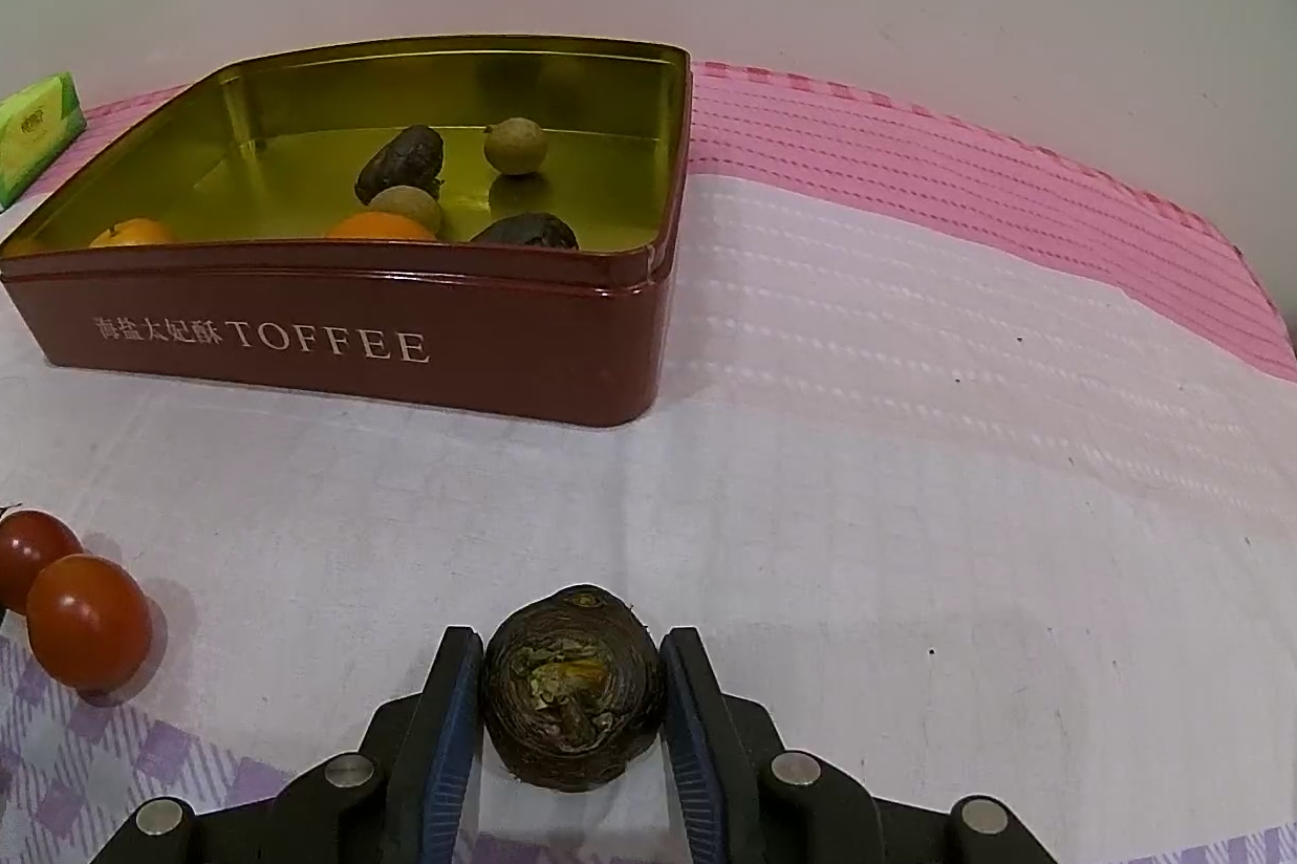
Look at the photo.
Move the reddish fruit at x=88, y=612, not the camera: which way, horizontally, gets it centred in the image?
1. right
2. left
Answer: 1.
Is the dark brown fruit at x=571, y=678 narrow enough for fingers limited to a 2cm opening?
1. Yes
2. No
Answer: 2.
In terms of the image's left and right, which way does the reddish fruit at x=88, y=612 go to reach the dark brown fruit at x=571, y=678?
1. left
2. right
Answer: 2.
